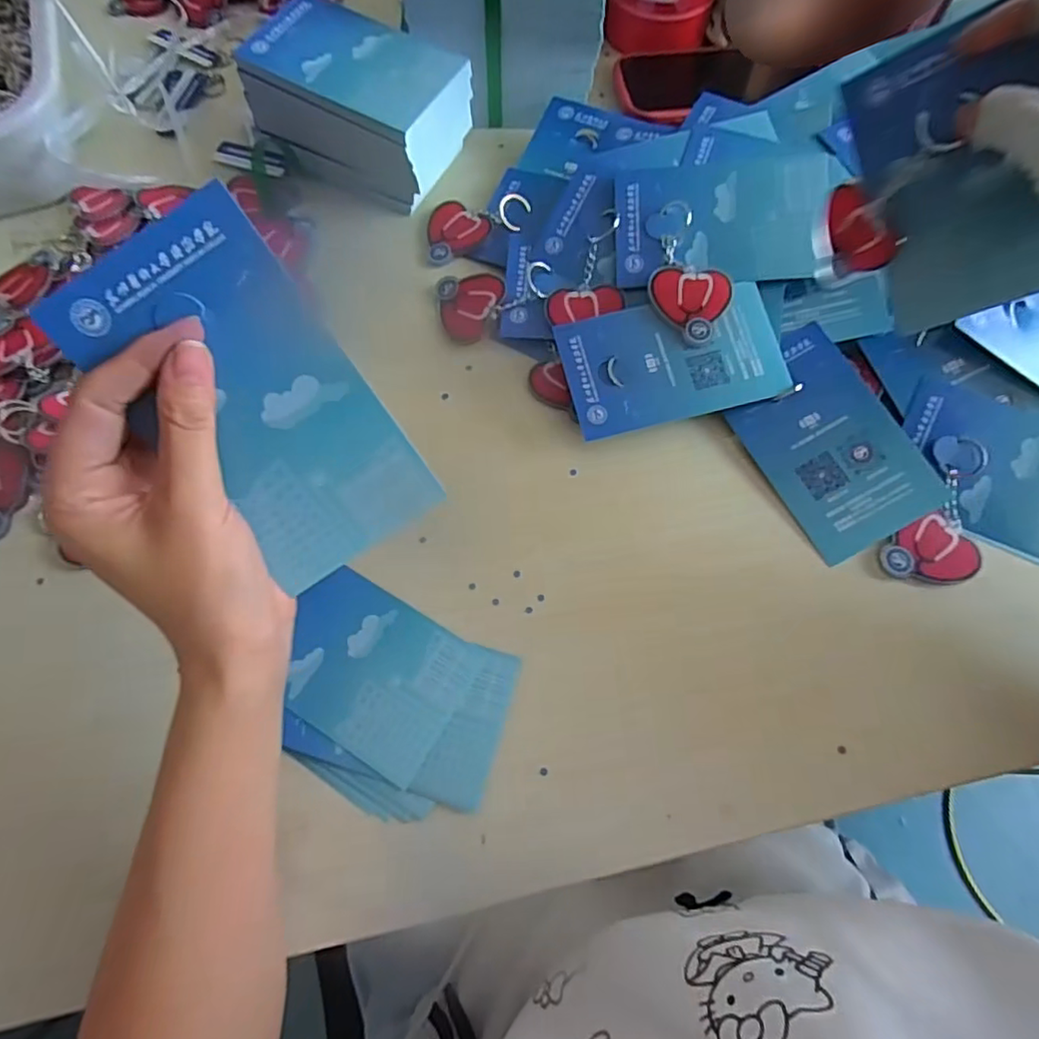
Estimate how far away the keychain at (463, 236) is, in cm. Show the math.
Endpoints: (426, 229), (492, 229)
Actual span ≈ 4.8 cm
Span in the image = 492 − 426 = 66 px
Focal length ≈ 600 px
Distance = focal length × actual span ÷ span in the image = 600 × 4.8 ÷ 66 = 43.6 cm
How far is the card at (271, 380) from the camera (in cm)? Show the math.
Endpoints: (122, 244), (350, 561)
Actual span ≈ 14.7 cm
Span in the image = √((350 − 122)² + (561 − 244)²) = 390 px
Distance = focal length × actual span ÷ span in the image = 600 × 14.7 ÷ 390 = 22.6 cm
